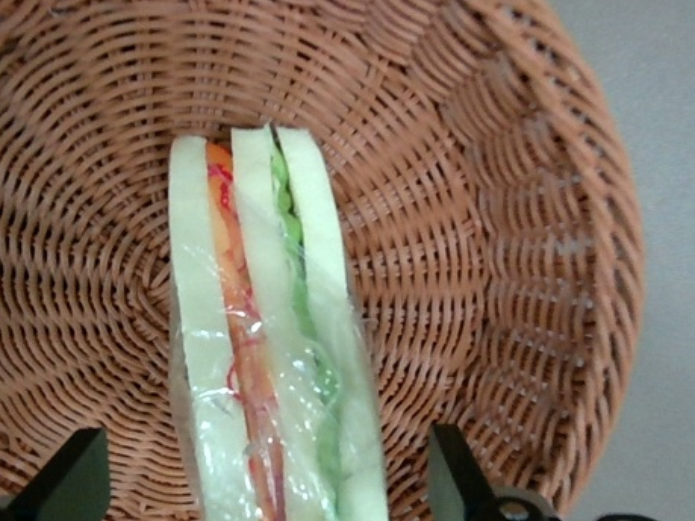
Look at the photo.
**Between pixel 155,218 and pixel 6,515, how far is it?
a: 13 cm
b: 6 cm**
a

**Between pixel 31,385 and pixel 277,233, how far is it?
a: 14 cm
b: 20 cm**
a

**Between pixel 50,403 and pixel 607,21, how far is it?
a: 8 cm
b: 15 cm
c: 26 cm**
c

**distance camera pixel 277,233
a: 17 cm
b: 170 cm
c: 79 cm
d: 36 cm**
a

**Is the separation between pixel 607,21 and the camera under 10 cm?
a: Yes
b: No**
b

**closest to cam between pixel 31,385 and pixel 6,515?
a: pixel 31,385
b: pixel 6,515**
b

**Guess how far pixel 43,233 is from the lens.
a: 13 cm
b: 22 cm**
b

**Pixel 50,403 — depth?
a: 69 cm
b: 48 cm
c: 23 cm
d: 34 cm**
c

